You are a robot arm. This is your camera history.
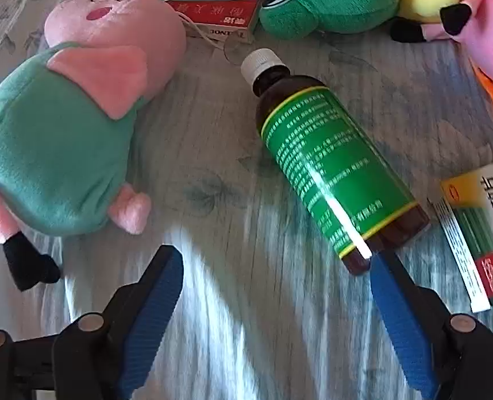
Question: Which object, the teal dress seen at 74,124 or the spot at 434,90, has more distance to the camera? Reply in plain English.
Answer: Between the teal dress seen at 74,124 and the spot at 434,90, the object deeper in the scene is the spot at 434,90.

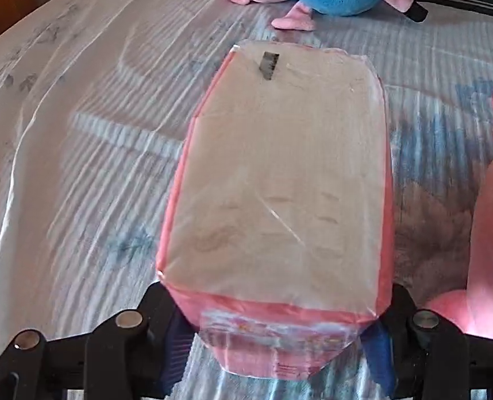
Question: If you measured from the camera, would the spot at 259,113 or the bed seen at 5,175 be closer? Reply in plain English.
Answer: In the comparison between the spot at 259,113 and the bed seen at 5,175, the closer to the camera is the spot at 259,113.

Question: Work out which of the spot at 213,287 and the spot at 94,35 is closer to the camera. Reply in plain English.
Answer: Between the spot at 94,35 and the spot at 213,287, the nearer to the camera turns out to be the spot at 213,287.

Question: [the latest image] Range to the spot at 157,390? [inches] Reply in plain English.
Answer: The spot at 157,390 is at a depth of 2.8 in.

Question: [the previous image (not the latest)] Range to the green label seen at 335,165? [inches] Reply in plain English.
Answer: The green label seen at 335,165 lies at roughly 6.7 in from the camera.

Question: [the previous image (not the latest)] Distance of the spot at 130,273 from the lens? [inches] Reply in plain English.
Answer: Seen from the camera, the spot at 130,273 lies at a depth of 7.8 in.

